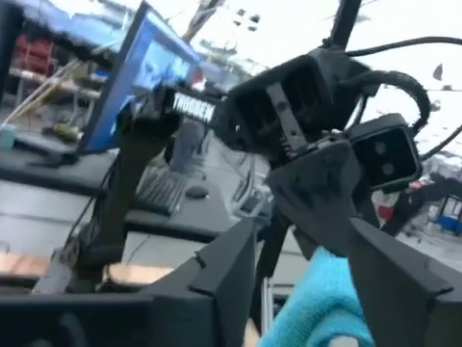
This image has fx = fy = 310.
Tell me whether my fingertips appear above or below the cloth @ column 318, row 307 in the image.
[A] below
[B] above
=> [B]
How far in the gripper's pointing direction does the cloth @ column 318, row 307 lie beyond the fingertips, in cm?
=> 1.3cm
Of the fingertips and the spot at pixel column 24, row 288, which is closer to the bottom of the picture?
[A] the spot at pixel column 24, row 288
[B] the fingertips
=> [A]
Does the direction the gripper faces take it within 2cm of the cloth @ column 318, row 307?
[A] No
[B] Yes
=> [A]
